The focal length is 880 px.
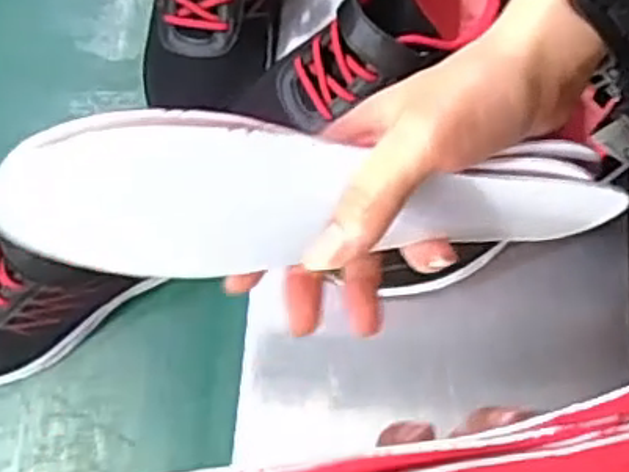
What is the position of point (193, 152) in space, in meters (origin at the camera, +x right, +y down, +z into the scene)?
(-0.037, -0.028, 0.292)

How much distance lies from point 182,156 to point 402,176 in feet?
0.23

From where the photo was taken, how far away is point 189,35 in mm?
580

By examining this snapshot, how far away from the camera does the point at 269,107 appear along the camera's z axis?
570mm

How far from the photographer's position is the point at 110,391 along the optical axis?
618 mm

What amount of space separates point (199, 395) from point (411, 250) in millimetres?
278

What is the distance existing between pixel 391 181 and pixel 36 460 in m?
0.41

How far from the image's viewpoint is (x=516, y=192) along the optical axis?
1.084ft

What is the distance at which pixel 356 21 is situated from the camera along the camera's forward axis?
495mm

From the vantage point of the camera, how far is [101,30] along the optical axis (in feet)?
2.15

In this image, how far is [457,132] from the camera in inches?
11.50

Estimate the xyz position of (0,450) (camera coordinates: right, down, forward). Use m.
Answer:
(-0.191, 0.130, 0.622)

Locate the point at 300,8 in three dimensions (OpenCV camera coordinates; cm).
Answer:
(-0.9, -17.4, 66.1)

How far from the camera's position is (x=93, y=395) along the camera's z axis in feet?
2.03

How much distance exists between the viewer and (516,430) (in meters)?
0.31
